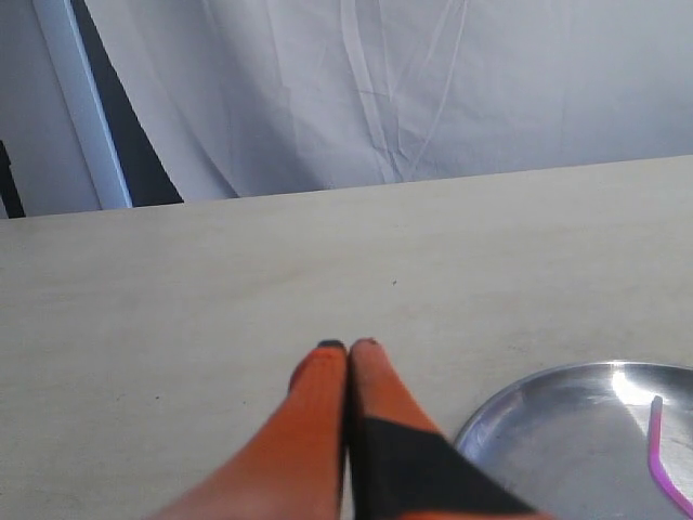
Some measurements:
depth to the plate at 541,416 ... 0.334m
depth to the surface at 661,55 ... 0.725m
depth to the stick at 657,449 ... 0.313m
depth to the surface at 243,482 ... 0.065m
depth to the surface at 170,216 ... 0.621m
